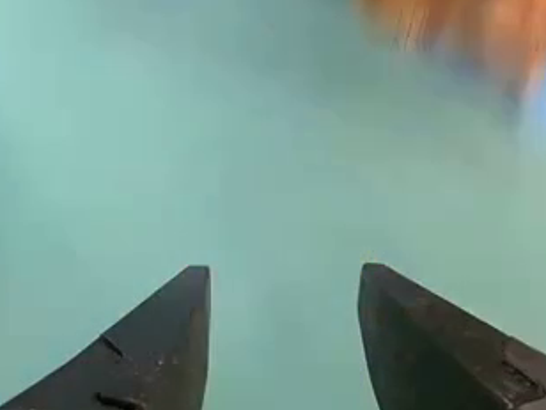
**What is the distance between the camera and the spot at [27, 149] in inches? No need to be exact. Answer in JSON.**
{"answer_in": 7}

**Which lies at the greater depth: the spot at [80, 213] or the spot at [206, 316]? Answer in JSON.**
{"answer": "spot at [80, 213]"}

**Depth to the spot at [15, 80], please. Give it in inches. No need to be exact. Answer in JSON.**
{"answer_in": 8}

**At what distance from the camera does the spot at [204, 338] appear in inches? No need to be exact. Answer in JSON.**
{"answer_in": 4}

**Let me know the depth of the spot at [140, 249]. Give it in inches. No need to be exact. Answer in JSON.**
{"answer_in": 7}

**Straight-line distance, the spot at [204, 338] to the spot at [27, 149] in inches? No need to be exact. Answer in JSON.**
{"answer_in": 5}

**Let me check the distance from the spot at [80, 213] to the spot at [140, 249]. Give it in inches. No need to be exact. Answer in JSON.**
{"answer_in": 1}

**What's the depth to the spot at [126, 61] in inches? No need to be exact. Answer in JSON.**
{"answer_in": 8}

